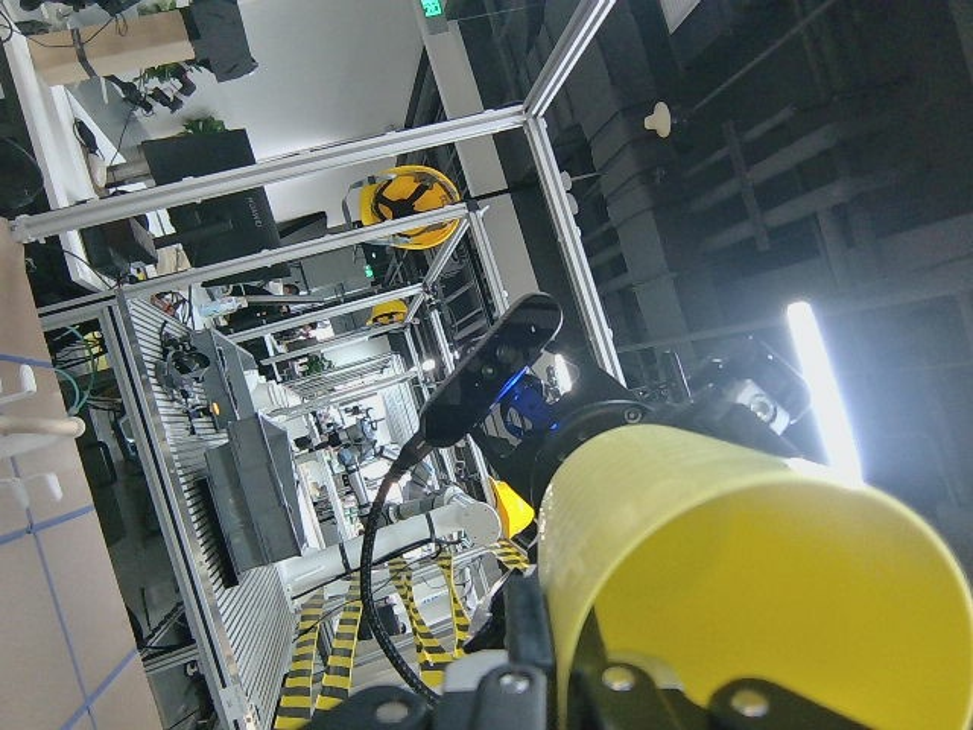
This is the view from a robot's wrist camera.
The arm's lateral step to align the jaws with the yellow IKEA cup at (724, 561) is 4.6 cm to the right.
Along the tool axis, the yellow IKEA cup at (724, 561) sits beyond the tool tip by 1.8 cm.
